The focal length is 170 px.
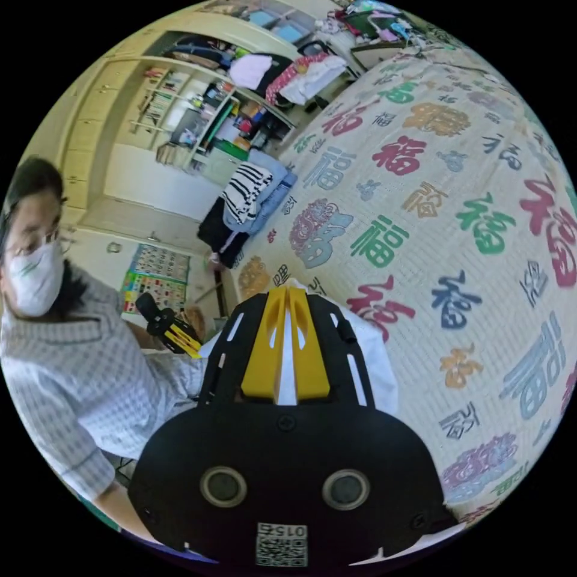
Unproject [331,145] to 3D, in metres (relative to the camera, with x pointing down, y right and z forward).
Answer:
(-0.434, 0.120, 0.370)

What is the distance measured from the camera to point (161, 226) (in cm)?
182.3

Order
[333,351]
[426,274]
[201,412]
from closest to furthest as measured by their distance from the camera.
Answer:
1. [201,412]
2. [333,351]
3. [426,274]

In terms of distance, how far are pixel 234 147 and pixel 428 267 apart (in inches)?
90.66

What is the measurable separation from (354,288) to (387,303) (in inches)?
2.67

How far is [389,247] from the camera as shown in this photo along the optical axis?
252 mm

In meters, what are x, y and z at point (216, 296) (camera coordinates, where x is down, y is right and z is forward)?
(0.017, -0.818, 1.775)

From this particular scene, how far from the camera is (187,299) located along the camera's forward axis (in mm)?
1532

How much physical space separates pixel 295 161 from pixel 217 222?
371 millimetres

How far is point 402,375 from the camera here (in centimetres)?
20.6

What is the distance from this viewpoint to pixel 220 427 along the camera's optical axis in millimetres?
42

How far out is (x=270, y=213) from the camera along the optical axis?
1.712 ft

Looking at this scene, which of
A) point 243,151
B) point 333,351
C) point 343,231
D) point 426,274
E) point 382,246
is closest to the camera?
point 333,351

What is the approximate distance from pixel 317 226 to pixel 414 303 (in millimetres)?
268

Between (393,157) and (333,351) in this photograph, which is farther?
(393,157)

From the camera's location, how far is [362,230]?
0.960ft

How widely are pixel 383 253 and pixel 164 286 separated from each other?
6.063ft

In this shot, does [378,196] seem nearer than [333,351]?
No

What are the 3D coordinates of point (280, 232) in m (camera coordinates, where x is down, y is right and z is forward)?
(-0.182, -0.027, 0.476)

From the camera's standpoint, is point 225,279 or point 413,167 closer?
point 413,167

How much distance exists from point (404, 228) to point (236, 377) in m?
0.310

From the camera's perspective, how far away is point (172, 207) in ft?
6.559

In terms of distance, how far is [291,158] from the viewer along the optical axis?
19.82 inches
